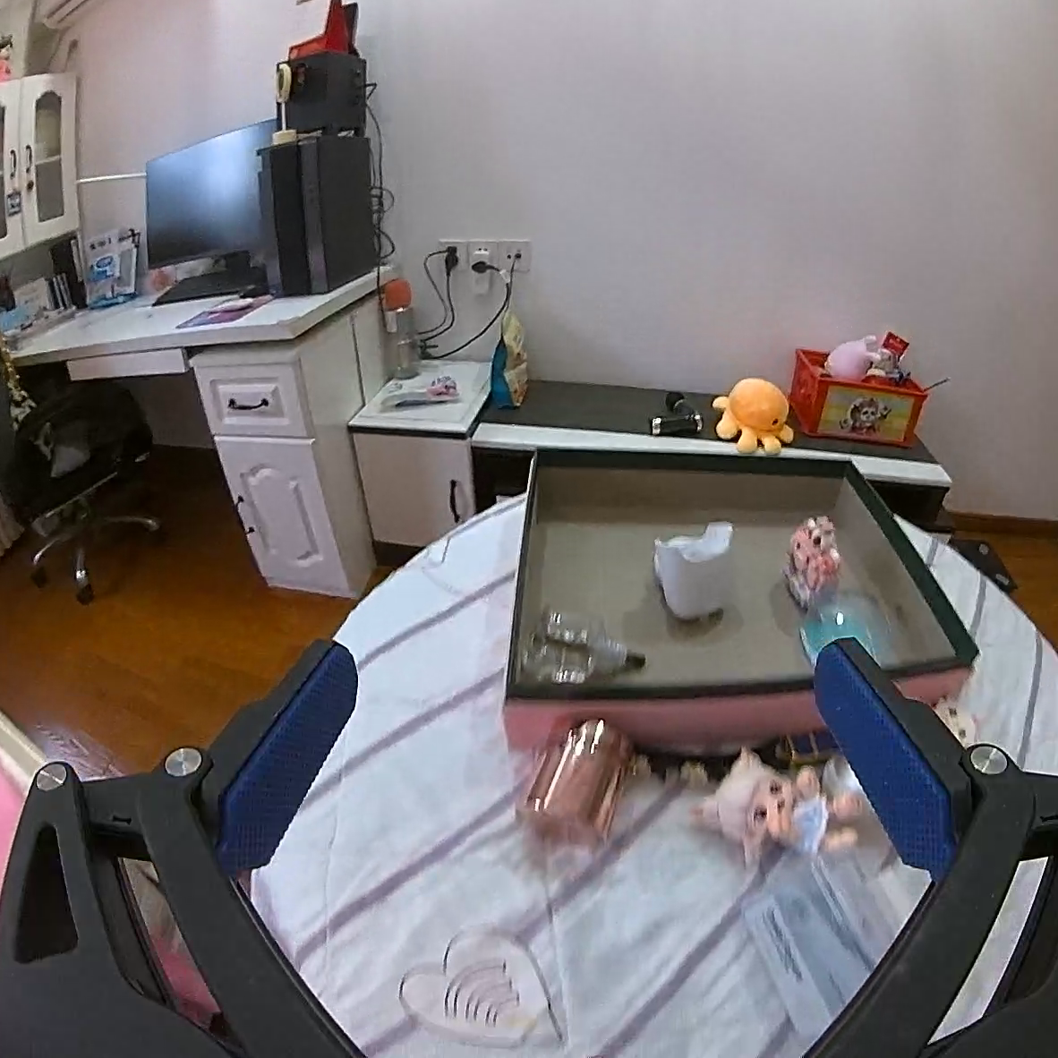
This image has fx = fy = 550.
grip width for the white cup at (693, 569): 5 cm
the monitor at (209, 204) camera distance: 113 cm
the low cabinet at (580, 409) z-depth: 136 cm
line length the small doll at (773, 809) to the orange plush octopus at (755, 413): 107 cm
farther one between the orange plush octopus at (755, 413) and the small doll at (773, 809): The orange plush octopus
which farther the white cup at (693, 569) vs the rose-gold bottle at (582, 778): The white cup
